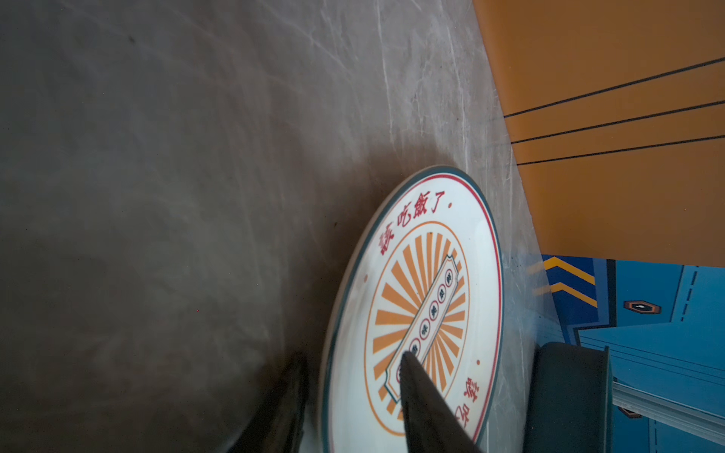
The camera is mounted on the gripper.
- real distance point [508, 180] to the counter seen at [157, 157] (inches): 12
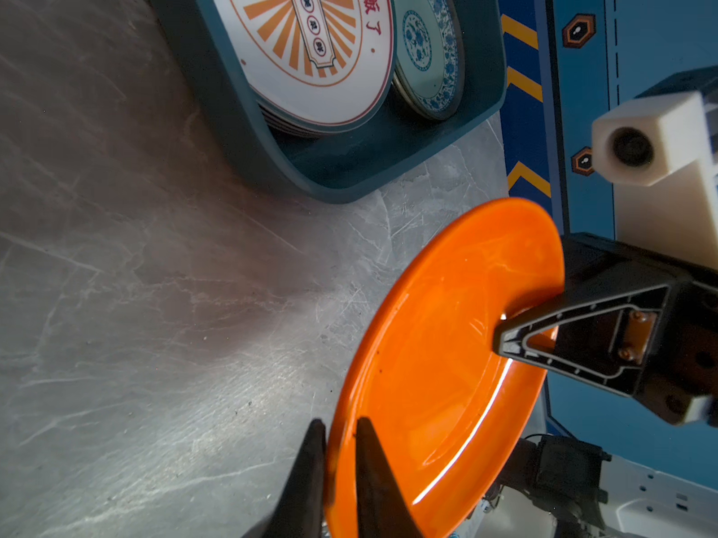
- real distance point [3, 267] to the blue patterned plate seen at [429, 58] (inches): 15
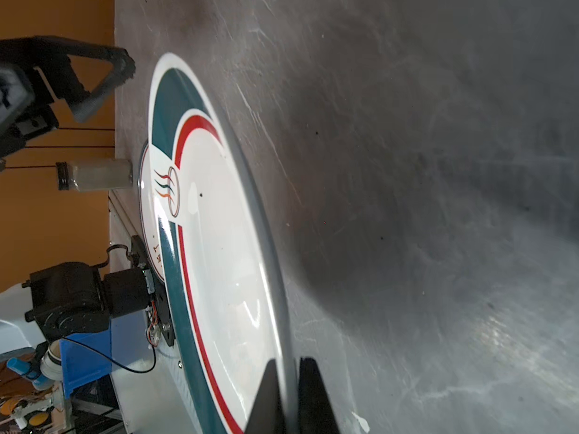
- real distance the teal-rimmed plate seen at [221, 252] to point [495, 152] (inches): 5
